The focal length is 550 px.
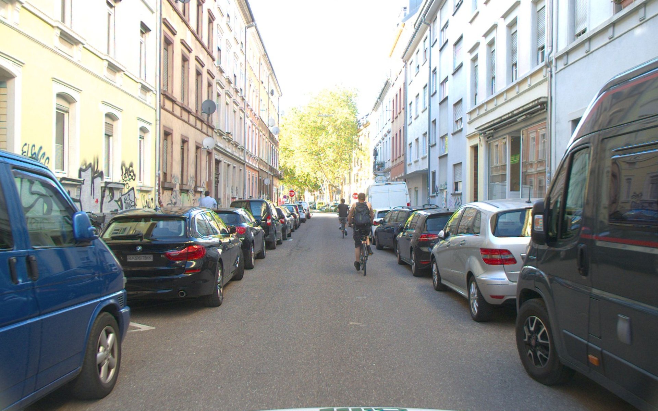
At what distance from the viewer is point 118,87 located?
15796 mm

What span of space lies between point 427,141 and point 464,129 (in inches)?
370

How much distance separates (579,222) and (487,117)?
16693 millimetres

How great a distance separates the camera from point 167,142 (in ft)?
69.6

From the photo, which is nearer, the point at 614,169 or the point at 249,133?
the point at 614,169

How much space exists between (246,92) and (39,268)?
38224mm

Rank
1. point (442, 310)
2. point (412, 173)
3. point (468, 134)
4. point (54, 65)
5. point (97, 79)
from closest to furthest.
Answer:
1. point (442, 310)
2. point (54, 65)
3. point (97, 79)
4. point (468, 134)
5. point (412, 173)

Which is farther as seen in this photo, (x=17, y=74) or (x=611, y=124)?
(x=17, y=74)

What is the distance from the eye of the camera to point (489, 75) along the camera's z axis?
2032 centimetres

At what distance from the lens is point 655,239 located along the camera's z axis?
3218 millimetres

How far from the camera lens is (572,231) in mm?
4397

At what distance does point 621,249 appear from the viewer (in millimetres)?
3510

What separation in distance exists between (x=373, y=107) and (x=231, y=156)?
104ft

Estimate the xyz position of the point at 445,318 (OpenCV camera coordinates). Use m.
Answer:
(1.54, 1.54, 7.71)

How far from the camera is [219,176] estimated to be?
3197 centimetres

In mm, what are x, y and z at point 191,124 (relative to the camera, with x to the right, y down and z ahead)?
(-6318, -3287, 24472)

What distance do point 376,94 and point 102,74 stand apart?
5468 cm

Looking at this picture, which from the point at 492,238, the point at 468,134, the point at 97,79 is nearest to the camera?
the point at 492,238

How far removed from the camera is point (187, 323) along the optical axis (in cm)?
729

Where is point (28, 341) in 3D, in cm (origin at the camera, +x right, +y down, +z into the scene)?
(-177, 77, 321)

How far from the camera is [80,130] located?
13297 mm

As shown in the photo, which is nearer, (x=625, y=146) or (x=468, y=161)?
(x=625, y=146)

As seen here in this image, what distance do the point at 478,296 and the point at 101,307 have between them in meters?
5.15
